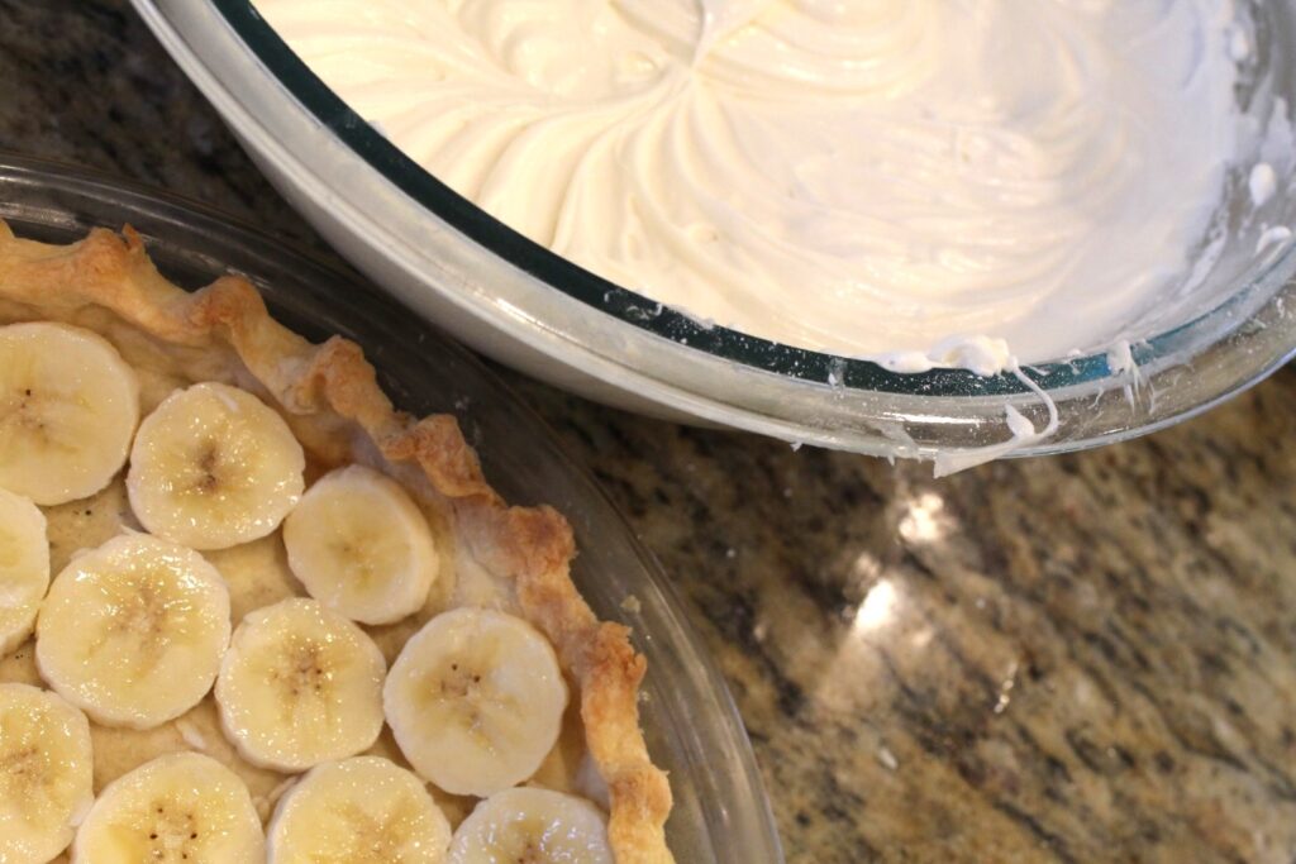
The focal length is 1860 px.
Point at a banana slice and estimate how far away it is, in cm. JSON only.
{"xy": [136, 633], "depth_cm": 28.7}
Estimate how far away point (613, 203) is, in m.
0.30
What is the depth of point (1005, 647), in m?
0.35
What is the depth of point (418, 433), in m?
0.29
